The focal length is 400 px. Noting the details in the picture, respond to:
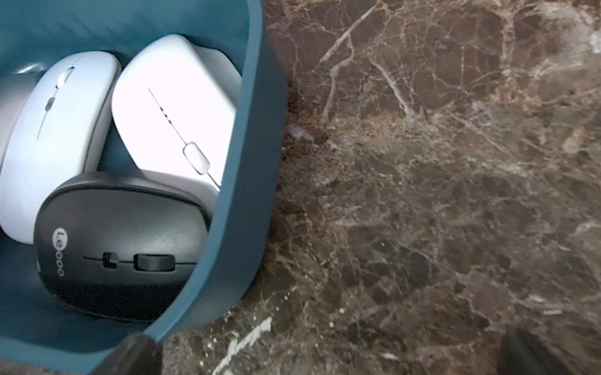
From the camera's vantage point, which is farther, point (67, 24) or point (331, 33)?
point (67, 24)

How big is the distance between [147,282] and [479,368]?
13.9 centimetres

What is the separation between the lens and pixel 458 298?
0.564ft

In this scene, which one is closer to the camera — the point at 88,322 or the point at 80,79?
the point at 88,322

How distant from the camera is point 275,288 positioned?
7.82 inches

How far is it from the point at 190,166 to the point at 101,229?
4.4 cm

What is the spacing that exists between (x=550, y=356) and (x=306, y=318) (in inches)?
4.63

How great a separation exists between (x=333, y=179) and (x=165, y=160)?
0.08m

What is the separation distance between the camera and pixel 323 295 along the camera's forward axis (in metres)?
0.19

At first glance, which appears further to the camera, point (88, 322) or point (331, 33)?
point (331, 33)

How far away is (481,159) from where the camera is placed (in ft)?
0.59

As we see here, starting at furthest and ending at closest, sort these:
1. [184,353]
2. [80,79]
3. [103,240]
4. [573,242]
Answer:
[80,79] → [184,353] → [103,240] → [573,242]

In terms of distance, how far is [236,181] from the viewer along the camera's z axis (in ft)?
0.47

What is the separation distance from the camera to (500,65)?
186 mm

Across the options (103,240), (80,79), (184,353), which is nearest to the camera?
(103,240)

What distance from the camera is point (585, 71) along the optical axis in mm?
173

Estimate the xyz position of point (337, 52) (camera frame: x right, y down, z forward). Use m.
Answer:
(0.021, -0.071, 0.217)

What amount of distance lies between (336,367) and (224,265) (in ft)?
0.23

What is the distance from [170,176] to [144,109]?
1.46 inches

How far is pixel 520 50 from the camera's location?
185 millimetres

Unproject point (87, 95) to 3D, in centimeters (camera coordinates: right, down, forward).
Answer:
(-12.2, -5.0, 23.5)

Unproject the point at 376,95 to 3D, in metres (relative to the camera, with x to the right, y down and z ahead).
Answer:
(0.040, -0.045, 0.204)

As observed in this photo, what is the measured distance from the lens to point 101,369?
87 mm
